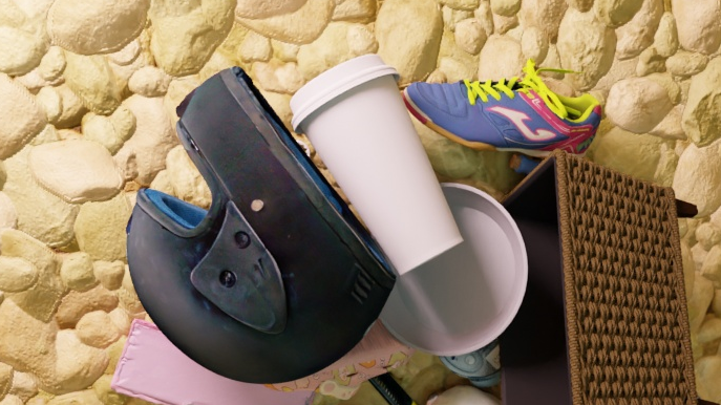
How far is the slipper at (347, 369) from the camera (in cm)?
116.2
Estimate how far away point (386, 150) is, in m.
0.999
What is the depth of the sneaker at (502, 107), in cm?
114.3
